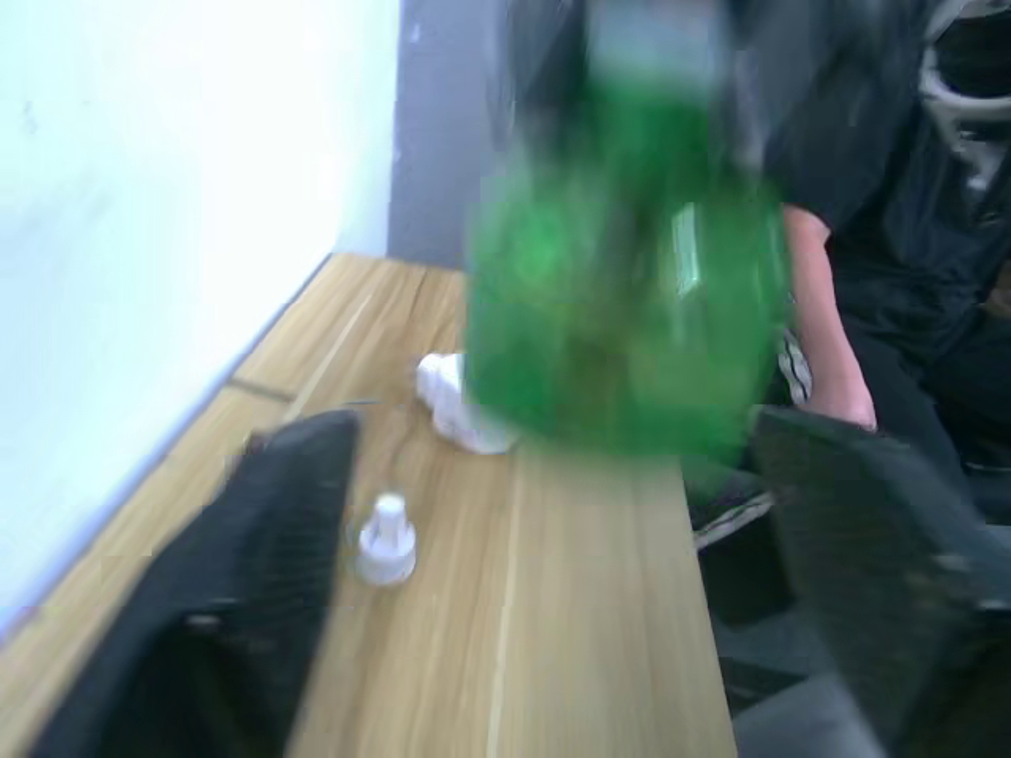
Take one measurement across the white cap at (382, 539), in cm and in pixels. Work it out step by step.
True size ≈ 2.7 cm
Edges: (357, 539), (416, 539)
Size in the image = 416 - 357 = 59 px
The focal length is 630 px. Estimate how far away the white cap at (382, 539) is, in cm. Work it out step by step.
Distance from the camera = focal length · true size / size in the image = 630 · 2.7 / 59 = 28.8 cm
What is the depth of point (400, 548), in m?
0.289
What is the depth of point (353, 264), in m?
0.550
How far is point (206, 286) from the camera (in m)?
0.349
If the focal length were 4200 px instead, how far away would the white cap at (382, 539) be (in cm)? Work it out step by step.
Distance from the camera = focal length · true size / size in the image = 4200 · 2.7 / 59 = 192.2 cm
